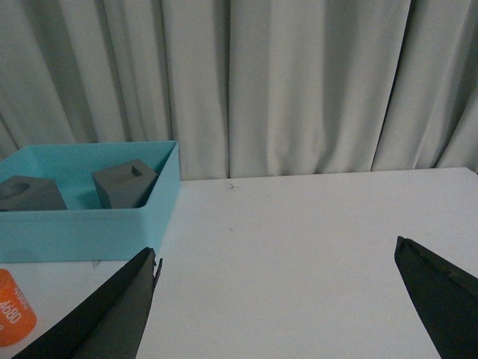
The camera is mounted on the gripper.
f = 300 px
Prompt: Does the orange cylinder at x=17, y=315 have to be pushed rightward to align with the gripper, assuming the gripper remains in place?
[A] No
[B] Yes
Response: B

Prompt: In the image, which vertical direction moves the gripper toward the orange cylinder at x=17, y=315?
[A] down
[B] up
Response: A

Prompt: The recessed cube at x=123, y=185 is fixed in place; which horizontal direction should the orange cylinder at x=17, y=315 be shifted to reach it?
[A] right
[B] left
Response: A

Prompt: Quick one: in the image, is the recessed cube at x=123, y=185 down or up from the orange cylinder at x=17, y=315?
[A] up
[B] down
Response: A

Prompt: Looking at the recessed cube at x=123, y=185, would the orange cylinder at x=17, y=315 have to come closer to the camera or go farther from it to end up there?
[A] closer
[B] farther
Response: B

